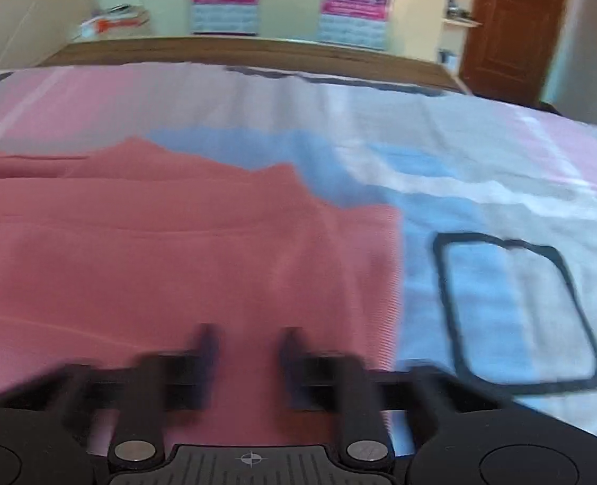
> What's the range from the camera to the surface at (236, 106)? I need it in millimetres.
about 325 millimetres
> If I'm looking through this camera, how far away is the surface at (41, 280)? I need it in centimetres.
about 16.2 centimetres
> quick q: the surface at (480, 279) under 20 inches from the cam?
yes
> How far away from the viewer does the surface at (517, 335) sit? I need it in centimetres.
about 18.3 centimetres
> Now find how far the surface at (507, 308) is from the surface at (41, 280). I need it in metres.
about 0.244 metres
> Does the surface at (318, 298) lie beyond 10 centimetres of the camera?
yes
